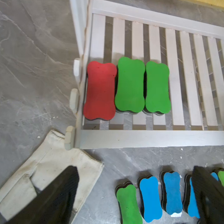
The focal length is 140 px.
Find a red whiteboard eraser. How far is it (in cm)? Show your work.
Location: (100, 91)
Edges: (98, 118), (104, 63)
Size in the image = sqrt((104 - 98)^2 + (118 - 63)^2) = 55 px
Physical size: about 6.6 cm
Distance from the camera = focal length * physical size / size in the image = 140 * 6.6 / 55 = 16.8 cm
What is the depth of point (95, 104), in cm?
16.3
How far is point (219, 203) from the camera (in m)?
0.07
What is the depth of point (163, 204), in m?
0.29
